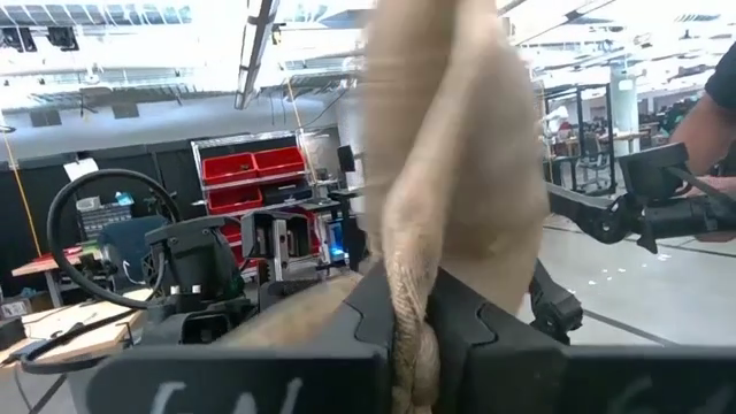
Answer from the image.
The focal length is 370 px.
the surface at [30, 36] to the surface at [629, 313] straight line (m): 5.6
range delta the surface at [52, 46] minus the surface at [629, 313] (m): 1.1
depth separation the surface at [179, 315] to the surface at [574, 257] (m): 3.6
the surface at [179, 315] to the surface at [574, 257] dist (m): 4.2
